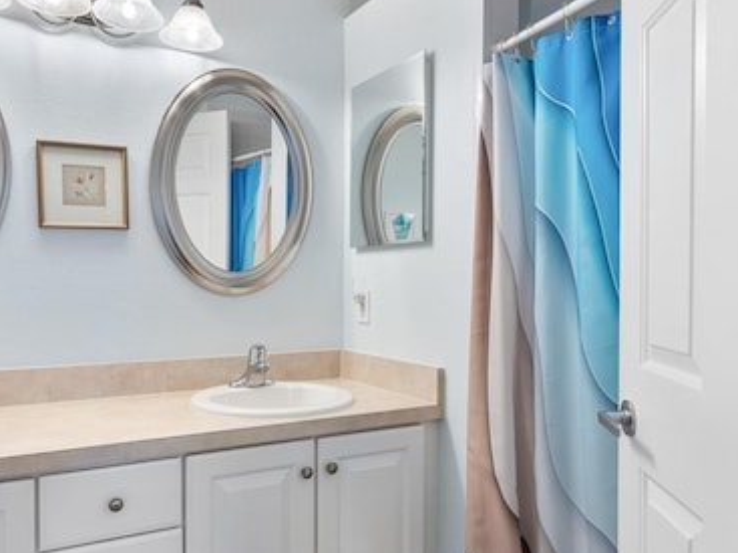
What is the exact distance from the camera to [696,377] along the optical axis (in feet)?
2.96

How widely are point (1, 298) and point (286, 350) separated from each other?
92 centimetres

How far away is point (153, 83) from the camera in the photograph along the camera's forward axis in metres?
1.96

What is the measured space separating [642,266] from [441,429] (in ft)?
2.98

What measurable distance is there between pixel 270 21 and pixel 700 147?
1657mm

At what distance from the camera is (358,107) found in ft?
7.34

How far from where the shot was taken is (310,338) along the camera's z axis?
2.23m

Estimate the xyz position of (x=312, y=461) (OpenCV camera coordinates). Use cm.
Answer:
(-15, 49, 160)

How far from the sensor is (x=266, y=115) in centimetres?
215

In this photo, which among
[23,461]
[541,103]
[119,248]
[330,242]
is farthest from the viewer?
[330,242]

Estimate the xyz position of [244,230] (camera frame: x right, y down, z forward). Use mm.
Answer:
(-430, -153, 2100)

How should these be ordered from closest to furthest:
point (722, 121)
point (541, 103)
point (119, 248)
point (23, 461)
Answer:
point (722, 121) → point (23, 461) → point (541, 103) → point (119, 248)

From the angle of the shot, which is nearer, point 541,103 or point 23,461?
point 23,461

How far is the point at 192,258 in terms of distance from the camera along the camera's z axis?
198 cm

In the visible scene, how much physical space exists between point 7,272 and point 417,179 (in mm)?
1242

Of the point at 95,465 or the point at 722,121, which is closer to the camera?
the point at 722,121

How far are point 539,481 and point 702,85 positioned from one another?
3.10 ft

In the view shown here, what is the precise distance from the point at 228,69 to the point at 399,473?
1.40 meters

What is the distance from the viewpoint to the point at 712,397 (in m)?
0.85

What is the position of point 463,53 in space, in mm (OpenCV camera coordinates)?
(251, -605, 1790)

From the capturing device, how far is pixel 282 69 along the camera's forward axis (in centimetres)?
220

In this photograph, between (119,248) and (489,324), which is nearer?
(489,324)

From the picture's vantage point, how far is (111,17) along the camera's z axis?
1.77 meters
